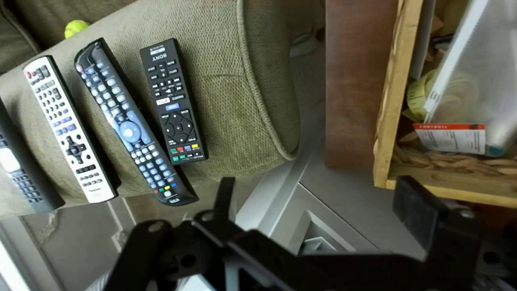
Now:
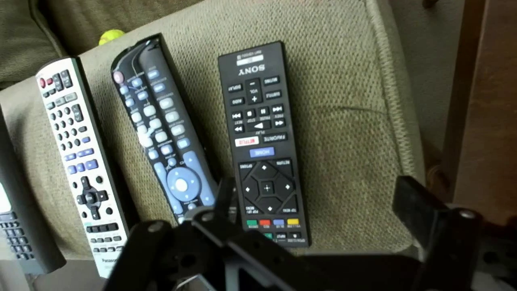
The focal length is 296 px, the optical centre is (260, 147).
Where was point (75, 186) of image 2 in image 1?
[63, 144]
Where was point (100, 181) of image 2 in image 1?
[79, 137]
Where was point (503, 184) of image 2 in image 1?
[354, 116]
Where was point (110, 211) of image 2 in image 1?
[88, 157]
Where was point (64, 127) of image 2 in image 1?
[49, 104]
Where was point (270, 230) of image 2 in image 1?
[184, 153]
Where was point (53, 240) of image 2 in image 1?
[54, 188]
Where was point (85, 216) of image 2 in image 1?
[72, 162]
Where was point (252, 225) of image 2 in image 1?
[174, 151]
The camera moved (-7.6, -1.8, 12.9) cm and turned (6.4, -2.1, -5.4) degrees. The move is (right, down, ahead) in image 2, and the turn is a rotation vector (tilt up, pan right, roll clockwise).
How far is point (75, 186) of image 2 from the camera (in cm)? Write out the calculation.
Match in image 1: (63, 144)
Lens distortion: small
Without the rotation = (63, 144) rotated by (-6.4, 2.1, 5.4) degrees = (78, 159)
Parallax in y = 159 - 186 = -27 px
Pixels from centre = 159 - 147 = 12 px
Depth = (focal length × move down - pixels from centre × move ahead) / parallax = (296 × (-1.8) - 12 × 12.9) / (-27) = (-532.8 - 154.8) / (-27) = -687.6 / (-27) = 25.5 cm
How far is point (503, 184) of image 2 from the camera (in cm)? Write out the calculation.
Match in image 1: (354, 116)
Lens distortion: small
Without the rotation = (354, 116) rotated by (-6.4, 2.1, 5.4) degrees = (367, 159)
Parallax in x = 367 - 503 = -136 px
Pixels from centre = 367 - 260 = 107 px
Depth = (focal length × move right - pixels from centre × move ahead) / parallax = (296 × (-7.6) - 107 × 12.9) / (-136) = (-2249.6 - 1380.3) / (-136) = -3629.9 / (-136) = 26.7 cm
